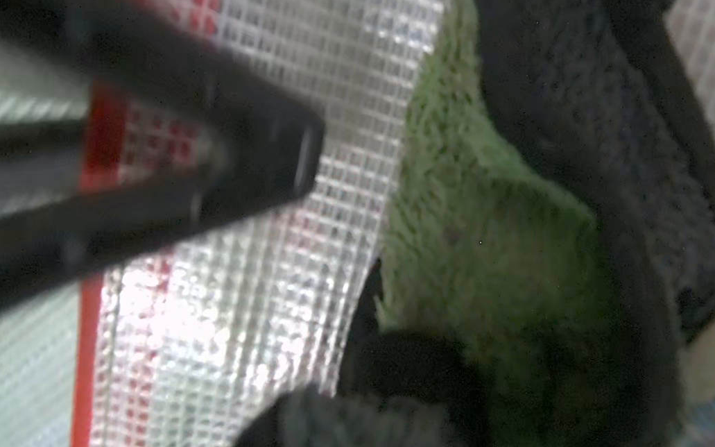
[request] What distance separates pixel [238, 278] from pixel [168, 410], in inches?
[reply] 1.4
[request] Next: pixel [36, 263] or pixel [202, 17], which is closer to the camera?
[reply] pixel [36, 263]
[request] Please determine how far apart pixel [202, 17] and pixel [202, 332] are. In inches, please.
[reply] 2.5
